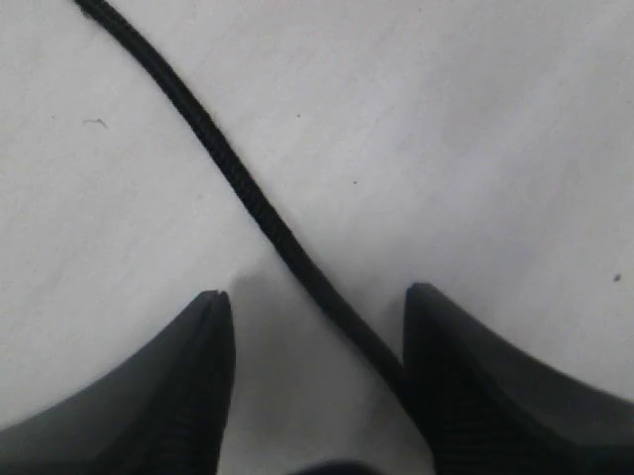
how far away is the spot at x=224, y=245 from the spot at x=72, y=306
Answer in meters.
0.044m
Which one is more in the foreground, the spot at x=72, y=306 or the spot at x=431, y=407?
the spot at x=431, y=407
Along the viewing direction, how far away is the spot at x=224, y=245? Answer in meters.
0.133m
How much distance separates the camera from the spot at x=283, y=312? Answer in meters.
0.131m
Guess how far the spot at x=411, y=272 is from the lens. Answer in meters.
0.130m
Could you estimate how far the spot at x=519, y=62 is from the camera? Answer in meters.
0.134m
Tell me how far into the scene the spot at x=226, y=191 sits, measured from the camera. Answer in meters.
0.135m
